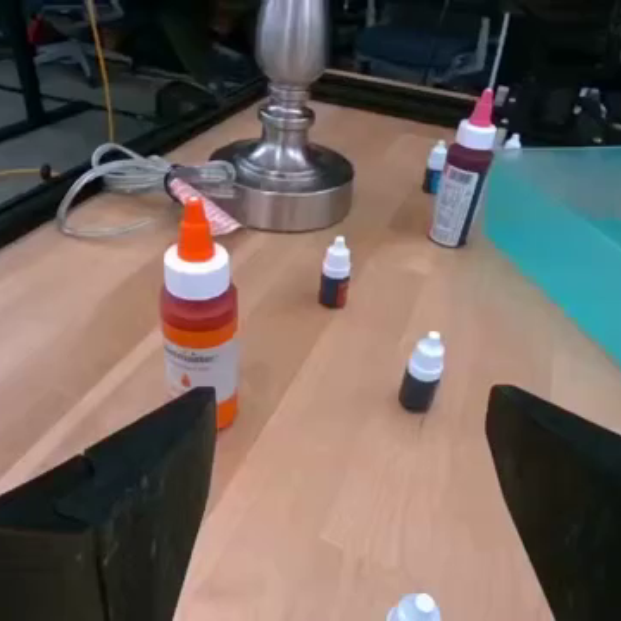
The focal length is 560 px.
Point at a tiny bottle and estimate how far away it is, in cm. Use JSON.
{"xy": [338, 256], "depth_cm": 35.8}
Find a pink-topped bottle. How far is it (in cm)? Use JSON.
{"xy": [468, 163], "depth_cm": 41.2}
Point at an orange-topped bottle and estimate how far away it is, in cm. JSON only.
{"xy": [200, 292], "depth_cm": 23.3}
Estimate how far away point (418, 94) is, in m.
0.769
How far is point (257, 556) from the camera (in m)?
0.234
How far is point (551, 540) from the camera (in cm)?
8.4
